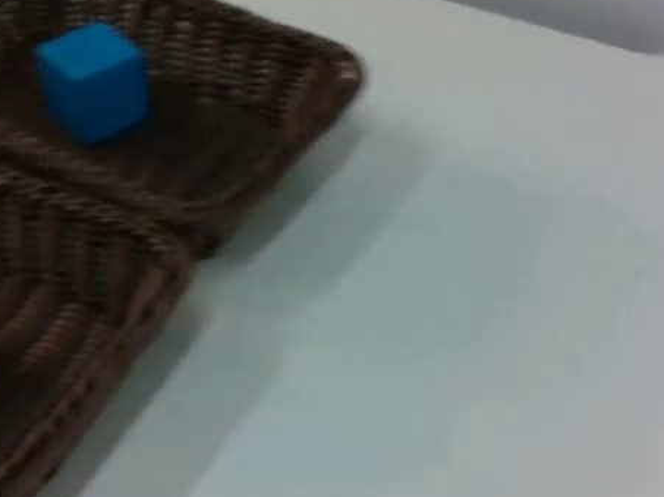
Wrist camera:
The distance between the lens and the blue cube is 562 mm.
The physical width of the blue cube comes out to 75 mm.
